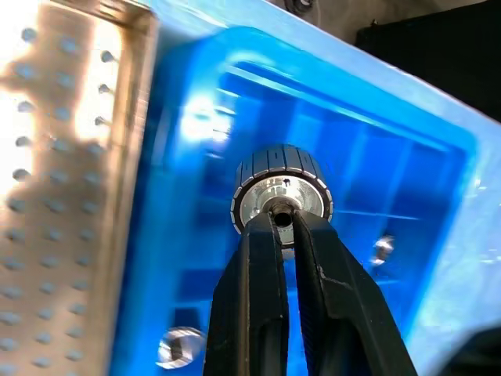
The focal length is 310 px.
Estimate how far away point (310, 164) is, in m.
0.116
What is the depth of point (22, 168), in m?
0.144
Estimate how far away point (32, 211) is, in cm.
15.1
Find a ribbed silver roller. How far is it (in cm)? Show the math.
Location: (280, 180)
Endpoints: (235, 188), (332, 204)
Span in the image = √((332 − 235)² + (204 − 188)²) = 98 px
Actual span ≈ 3.7 cm
Depth = focal length × actual span ÷ span in the image = 310 × 3.7 ÷ 98 = 11.7 cm
